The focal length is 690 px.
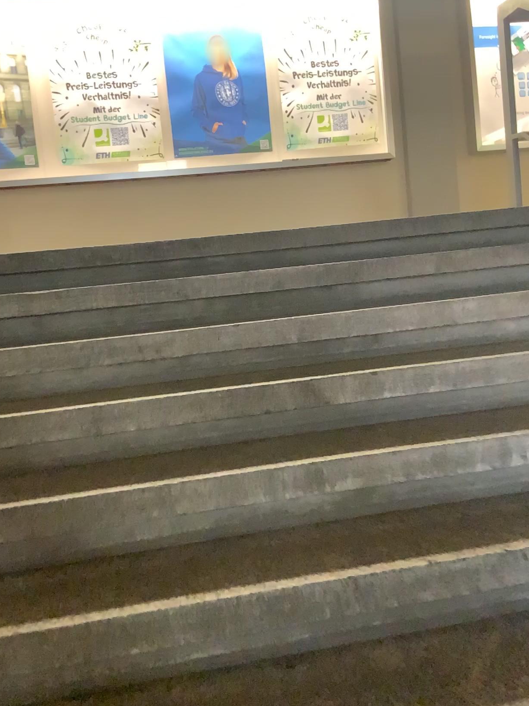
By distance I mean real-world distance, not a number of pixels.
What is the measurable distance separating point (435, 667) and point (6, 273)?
2.03m

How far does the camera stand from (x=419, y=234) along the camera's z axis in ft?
9.15

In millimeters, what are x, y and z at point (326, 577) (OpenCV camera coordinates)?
(127, 460, 1416)

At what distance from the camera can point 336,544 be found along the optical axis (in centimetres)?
156

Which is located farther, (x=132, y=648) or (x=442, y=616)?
(x=442, y=616)

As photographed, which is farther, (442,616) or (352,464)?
(352,464)

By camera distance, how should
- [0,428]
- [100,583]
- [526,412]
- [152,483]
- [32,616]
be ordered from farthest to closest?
[526,412] > [0,428] > [152,483] > [100,583] > [32,616]

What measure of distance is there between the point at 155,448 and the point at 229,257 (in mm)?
1048

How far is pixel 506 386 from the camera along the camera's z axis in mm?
2060

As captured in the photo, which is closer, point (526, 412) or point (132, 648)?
point (132, 648)

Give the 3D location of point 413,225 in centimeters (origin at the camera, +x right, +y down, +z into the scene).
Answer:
(61, -53, 284)

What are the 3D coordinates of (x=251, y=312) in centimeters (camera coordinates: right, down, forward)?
(-4, -14, 241)

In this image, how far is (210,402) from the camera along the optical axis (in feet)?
6.35

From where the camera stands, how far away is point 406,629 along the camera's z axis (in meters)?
1.47

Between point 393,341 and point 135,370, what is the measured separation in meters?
0.84

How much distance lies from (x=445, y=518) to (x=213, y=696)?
692mm

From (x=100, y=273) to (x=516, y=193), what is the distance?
185 cm

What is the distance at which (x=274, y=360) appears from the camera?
220 cm

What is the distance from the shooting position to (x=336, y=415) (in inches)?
78.6

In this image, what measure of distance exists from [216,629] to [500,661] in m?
0.56

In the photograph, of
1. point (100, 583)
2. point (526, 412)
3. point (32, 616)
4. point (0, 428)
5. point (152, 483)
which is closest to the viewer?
point (32, 616)

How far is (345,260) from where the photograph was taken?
2.66m

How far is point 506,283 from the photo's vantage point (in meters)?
2.58
